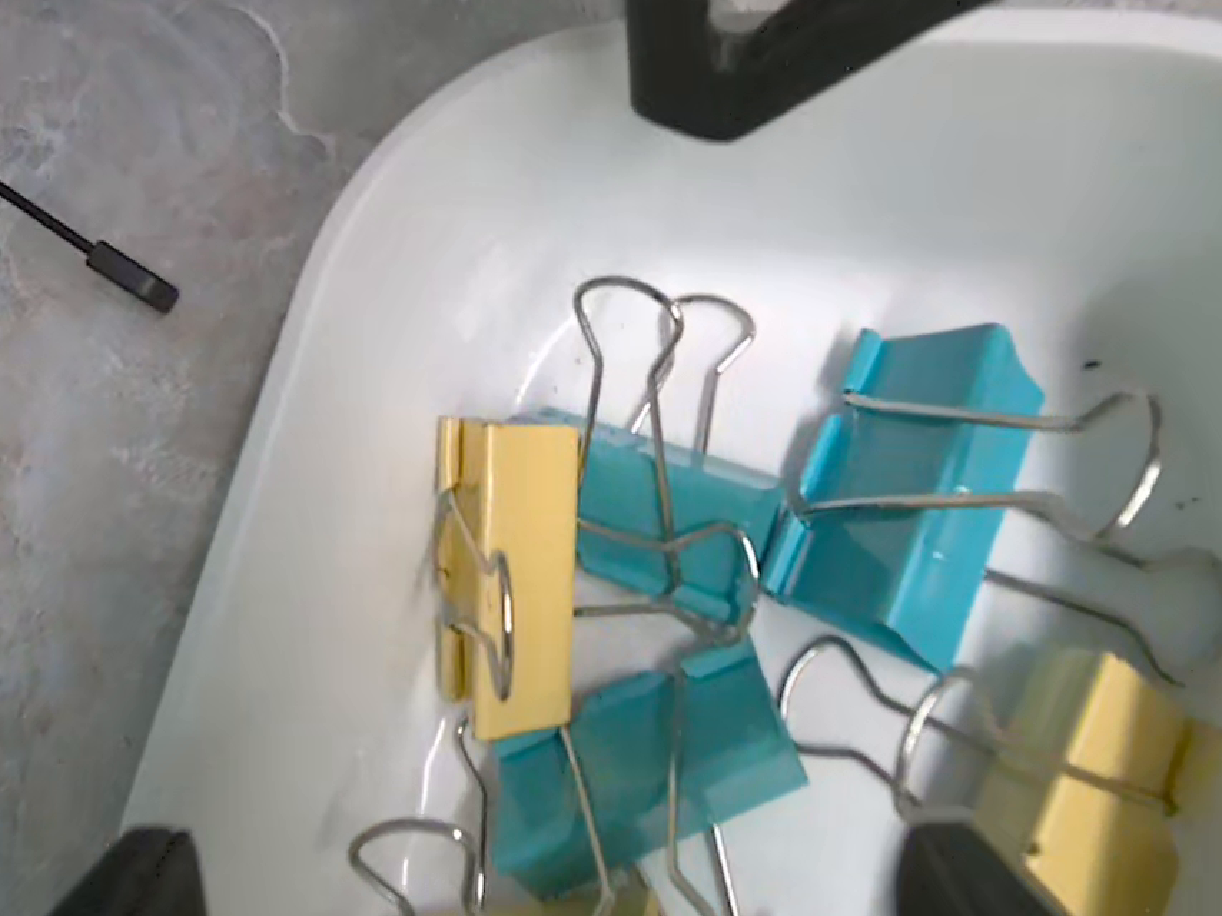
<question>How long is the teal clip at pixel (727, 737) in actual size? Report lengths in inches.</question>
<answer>2.1 inches</answer>
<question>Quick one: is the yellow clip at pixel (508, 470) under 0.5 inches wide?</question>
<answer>Nope</answer>
